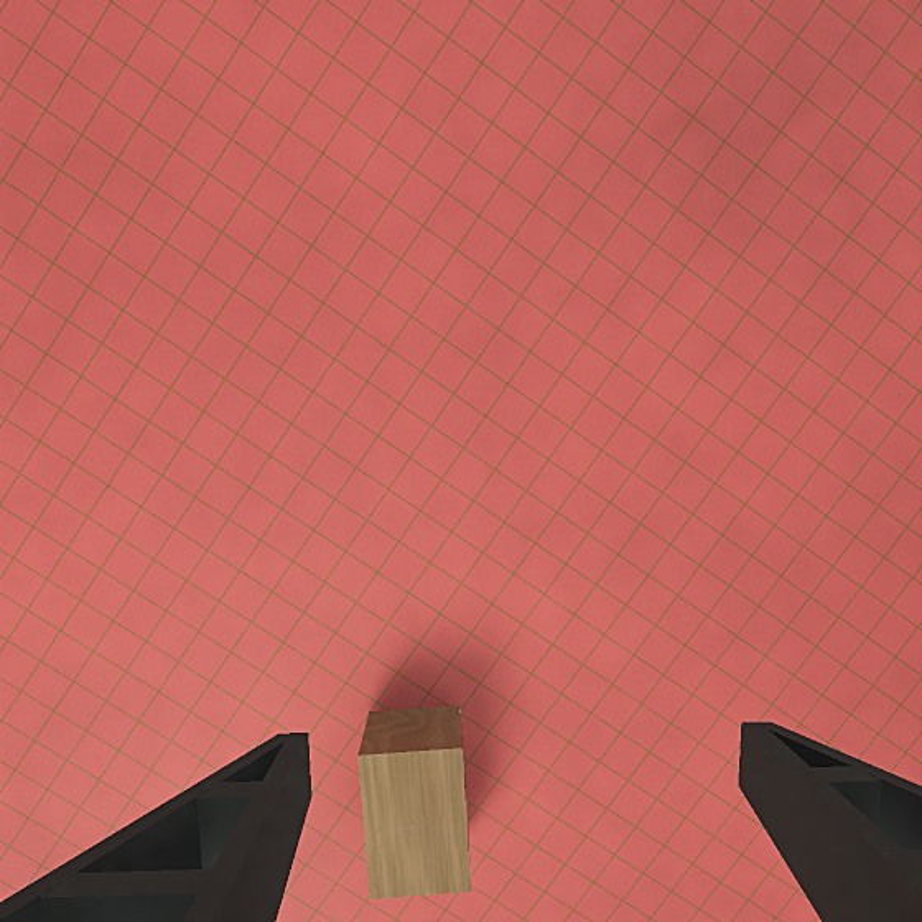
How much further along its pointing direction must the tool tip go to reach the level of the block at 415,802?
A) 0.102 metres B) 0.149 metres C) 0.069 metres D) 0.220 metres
C
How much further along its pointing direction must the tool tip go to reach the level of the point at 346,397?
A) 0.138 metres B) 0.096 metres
B
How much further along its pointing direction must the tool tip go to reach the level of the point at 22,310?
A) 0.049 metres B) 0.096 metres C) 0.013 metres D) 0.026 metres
B
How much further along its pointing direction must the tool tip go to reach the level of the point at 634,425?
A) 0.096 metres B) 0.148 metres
A
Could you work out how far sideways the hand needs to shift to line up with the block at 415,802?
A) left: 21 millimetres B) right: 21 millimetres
A
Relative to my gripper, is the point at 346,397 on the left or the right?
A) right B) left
B
